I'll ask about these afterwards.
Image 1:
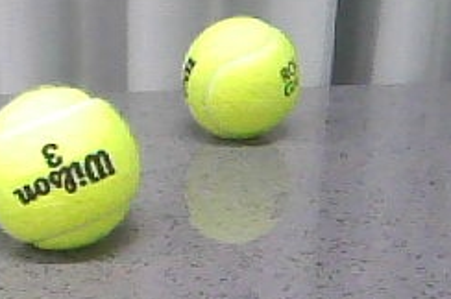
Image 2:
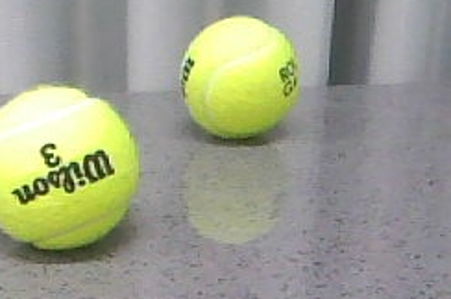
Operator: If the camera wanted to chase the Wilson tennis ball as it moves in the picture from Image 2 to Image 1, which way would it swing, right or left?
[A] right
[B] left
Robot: B
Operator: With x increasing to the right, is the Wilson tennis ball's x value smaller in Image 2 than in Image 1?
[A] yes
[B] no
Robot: B
